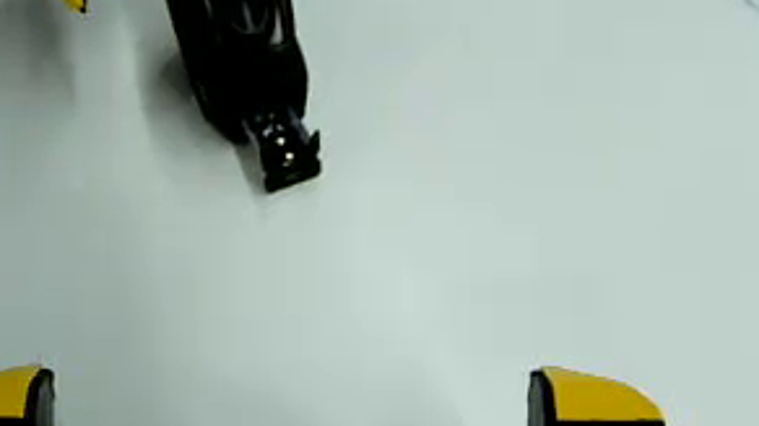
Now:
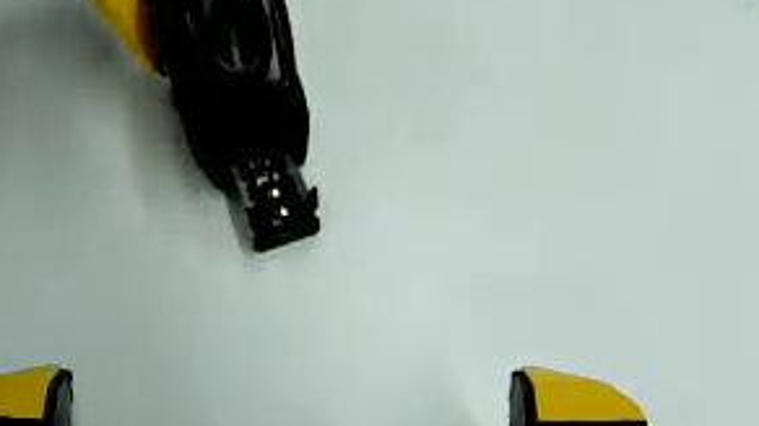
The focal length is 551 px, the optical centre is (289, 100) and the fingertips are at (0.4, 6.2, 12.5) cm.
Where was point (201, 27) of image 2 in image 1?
out of view
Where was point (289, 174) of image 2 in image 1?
[292, 125]
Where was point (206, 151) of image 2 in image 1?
[216, 108]
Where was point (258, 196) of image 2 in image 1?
[266, 142]
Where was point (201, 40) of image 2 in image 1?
[214, 6]
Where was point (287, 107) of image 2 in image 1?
[288, 68]
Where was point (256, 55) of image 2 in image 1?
[262, 20]
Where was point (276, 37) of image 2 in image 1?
[279, 6]
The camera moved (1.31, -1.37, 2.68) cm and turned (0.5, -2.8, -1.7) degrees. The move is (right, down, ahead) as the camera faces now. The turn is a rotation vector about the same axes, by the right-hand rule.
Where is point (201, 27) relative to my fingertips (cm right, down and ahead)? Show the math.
Same point in image 1: out of view, so can't triangulate
Estimated depth: about 18.1 cm
Right of the camera = (x - centre x) * depth / focal length = (201 - 289) * 18.1 / 551 = -2.9 cm
Down from the camera = (y - centre y) * depth / focal length = (27 - 100) * 18.1 / 551 = -2.4 cm
Offset = (right, down, depth) - fingertips = (-2.9, -2.4, 18.1) - (0.4, 6.2, 12.5) = (-3.3, -8.6, 5.6) cm
Between the fingers? no
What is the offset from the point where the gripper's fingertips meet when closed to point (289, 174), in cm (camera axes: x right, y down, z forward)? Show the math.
Same point in image 1: (292, 125)
Lens distortion: small
Without the rotation = (292, 125) rotated by (-0.5, 2.8, 1.7) degrees = (318, 130)
Shift in y = 130 - 174 = -44 px
Pixels from centre = 130 - 100 = 30 px
Depth = (focal length * move down - pixels from centre * move ahead) / shift = (551 * (-1.37) - 30 * 2.68) / (-44) = (-754.87 - 80.4) / (-44) = -835.27 / (-44) = 19.0 cm
Right of the camera = (x - centre x) * depth / focal length = (289 - 289) * 19.0 / 551 = 0.0 cm
Down from the camera = (y - centre y) * depth / focal length = (174 - 100) * 19.0 / 551 = 2.6 cm
Offset = (right, down, depth) - fingertips = (0.0, 2.6, 19.0) - (0.4, 6.2, 12.5) = (-0.4, -3.6, 6.5) cm
Between the fingers? no
